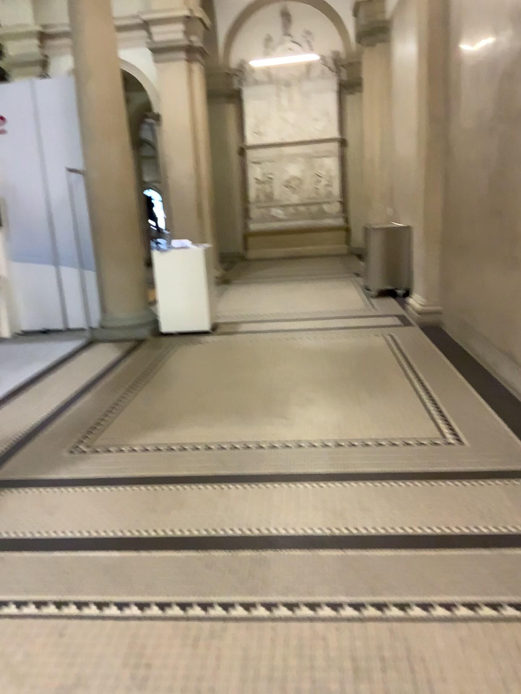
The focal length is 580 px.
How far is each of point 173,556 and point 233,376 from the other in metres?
2.47

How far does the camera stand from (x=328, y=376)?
472cm

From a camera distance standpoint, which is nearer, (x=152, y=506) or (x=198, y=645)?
(x=198, y=645)

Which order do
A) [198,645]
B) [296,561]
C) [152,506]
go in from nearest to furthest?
[198,645] → [296,561] → [152,506]

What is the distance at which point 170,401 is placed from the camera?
4.43m

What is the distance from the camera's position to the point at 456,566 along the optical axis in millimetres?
2244

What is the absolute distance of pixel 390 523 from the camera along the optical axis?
261cm

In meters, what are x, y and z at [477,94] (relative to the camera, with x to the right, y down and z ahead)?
(1.80, -2.02, 4.77)

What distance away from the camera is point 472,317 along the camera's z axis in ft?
16.4

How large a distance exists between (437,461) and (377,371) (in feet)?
5.38

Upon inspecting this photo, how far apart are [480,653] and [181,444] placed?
7.20 ft

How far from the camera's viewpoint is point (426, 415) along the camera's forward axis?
3.86 meters

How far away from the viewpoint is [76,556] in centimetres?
248

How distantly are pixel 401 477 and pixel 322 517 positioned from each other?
0.58 metres

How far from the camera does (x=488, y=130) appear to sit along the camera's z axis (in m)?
4.52

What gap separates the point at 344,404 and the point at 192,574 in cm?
207

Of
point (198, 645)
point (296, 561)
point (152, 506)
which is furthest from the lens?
point (152, 506)

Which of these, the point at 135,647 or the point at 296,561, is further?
the point at 296,561

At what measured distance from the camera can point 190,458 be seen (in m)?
3.44

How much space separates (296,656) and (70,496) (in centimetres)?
164

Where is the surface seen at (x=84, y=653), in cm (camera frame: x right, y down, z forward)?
(-60, 107, 197)

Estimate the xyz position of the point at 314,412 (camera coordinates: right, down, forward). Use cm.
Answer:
(39, 51, 404)

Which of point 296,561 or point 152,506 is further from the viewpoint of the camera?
point 152,506
